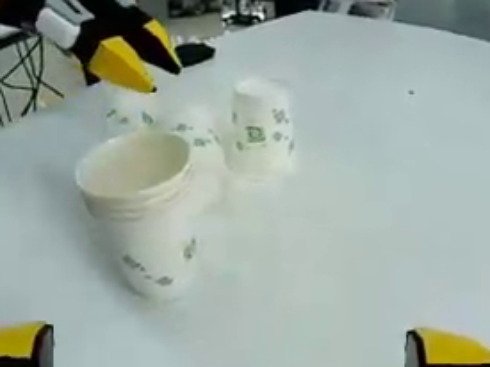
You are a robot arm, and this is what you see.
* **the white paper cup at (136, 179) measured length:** 112 millimetres
